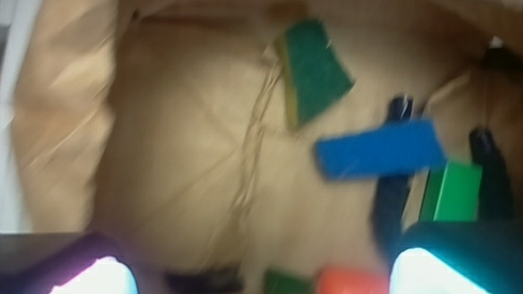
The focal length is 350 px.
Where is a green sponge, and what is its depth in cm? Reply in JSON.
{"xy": [317, 81], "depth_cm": 20.6}
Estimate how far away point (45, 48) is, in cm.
11.5
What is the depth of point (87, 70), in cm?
12.2
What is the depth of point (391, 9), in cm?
21.5
